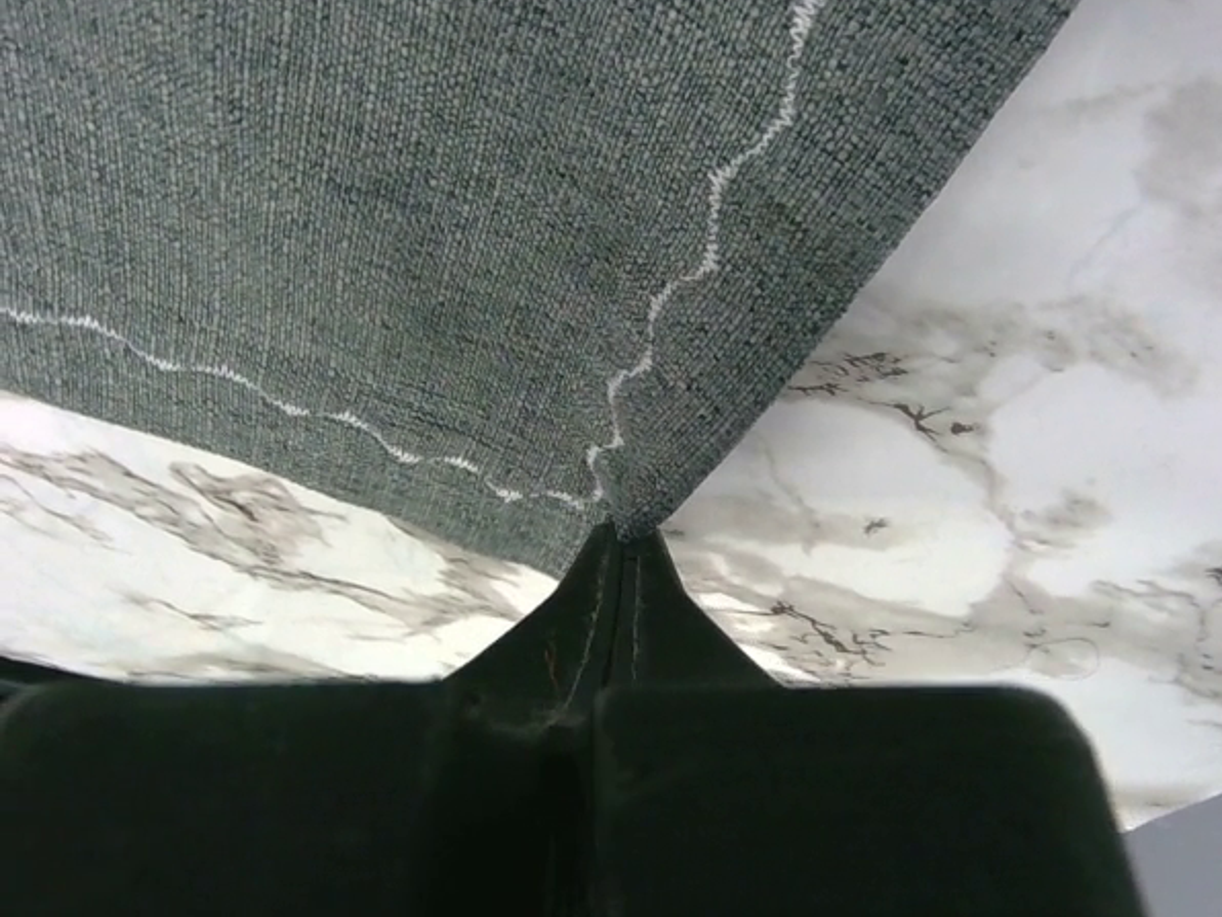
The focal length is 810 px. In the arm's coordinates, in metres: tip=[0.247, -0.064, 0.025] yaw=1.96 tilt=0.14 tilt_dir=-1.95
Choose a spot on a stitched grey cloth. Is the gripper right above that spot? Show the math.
Stitched grey cloth: pixel (458, 236)
Spot straight below the gripper: (635, 501)
Gap right in the image ≈ -0.025 m
Gap up in the image ≈ 0.056 m
Image right, in the arm's axes = (cos(yaw), sin(yaw)) = (cos(1.96), sin(1.96)) = (-0.379, 0.925)
Image up, in the arm's axes = (-sin(yaw), cos(yaw)) = (-0.925, -0.379)
Move = gap right × image right + gap up × image up = -0.025 × (-0.379, 0.925) + 0.056 × (-0.925, -0.379) = (-0.042, -0.044) m
Goal = tip + move = (0.247, -0.064) + (-0.042, -0.044) = (0.205, -0.108) m
Distance to move = √((-0.042)² + (-0.044)²) = 0.061 m
Lined up (within 0.02 m)? 0.061 ≥ 0.02, so no
